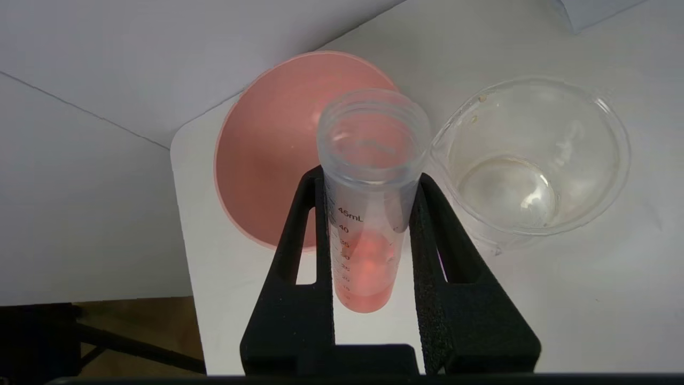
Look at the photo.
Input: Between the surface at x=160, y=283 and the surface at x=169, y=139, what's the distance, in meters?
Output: It comes to 0.491m.
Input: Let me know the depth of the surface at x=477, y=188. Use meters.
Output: It's roughly 0.267m from the lens.
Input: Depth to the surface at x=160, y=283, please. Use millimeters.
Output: I'd say 758mm.
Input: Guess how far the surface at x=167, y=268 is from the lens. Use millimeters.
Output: Estimated at 703mm.
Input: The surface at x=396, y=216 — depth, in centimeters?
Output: Maybe 11.4cm.
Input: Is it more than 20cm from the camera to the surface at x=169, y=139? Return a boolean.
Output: True
